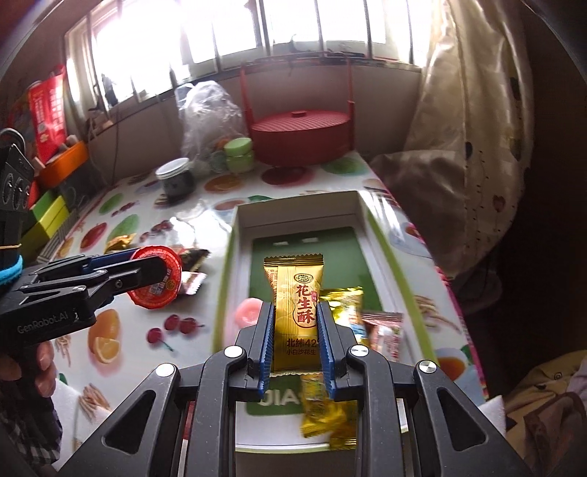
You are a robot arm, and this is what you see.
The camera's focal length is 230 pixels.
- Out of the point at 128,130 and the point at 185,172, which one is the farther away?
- the point at 128,130
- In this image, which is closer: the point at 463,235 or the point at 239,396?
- the point at 239,396
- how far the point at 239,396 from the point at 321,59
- 0.675 m
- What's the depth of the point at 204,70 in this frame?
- 0.449 m
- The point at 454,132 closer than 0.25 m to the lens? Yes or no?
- no
